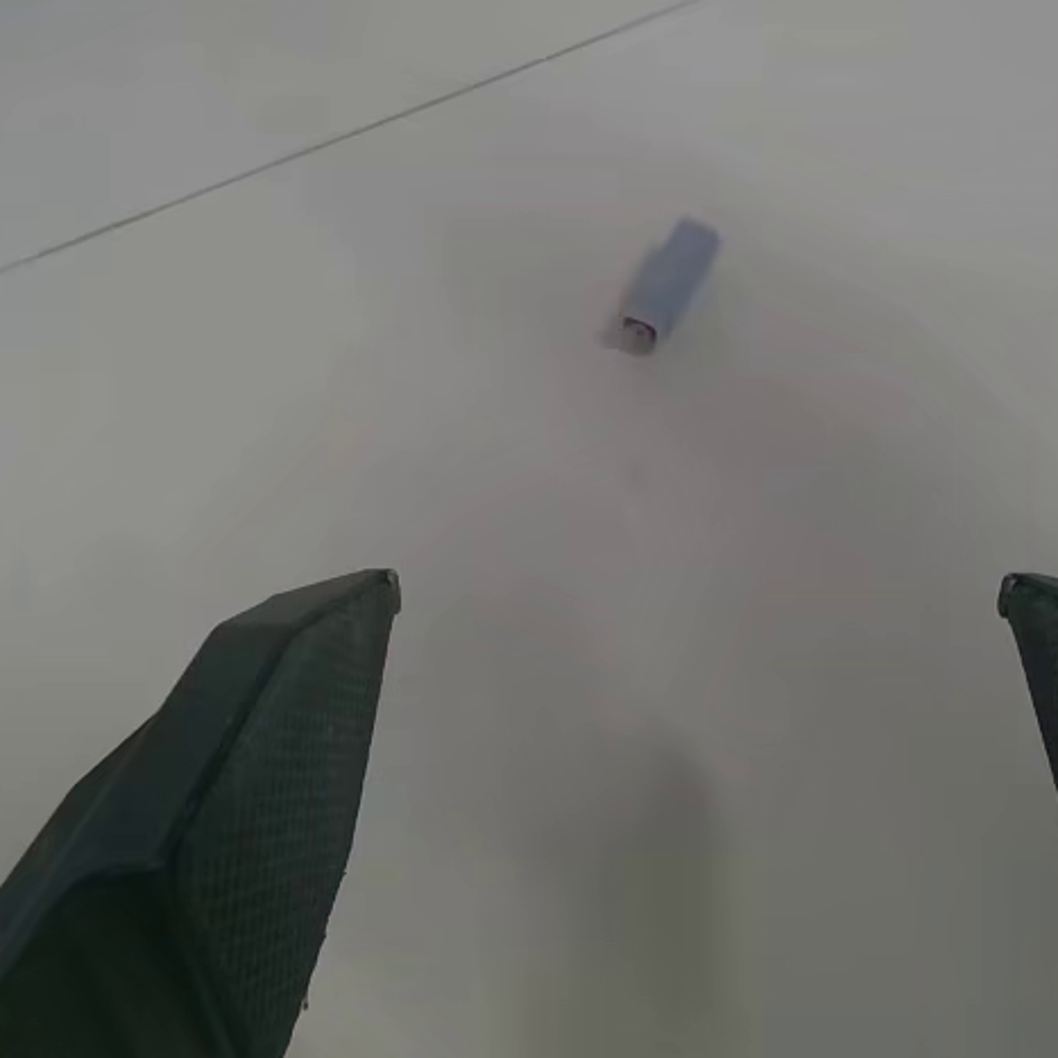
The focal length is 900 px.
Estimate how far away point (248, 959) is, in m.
0.063
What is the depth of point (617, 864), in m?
0.134
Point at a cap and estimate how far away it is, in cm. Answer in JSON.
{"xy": [669, 286], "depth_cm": 19.5}
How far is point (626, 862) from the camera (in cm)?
13.4
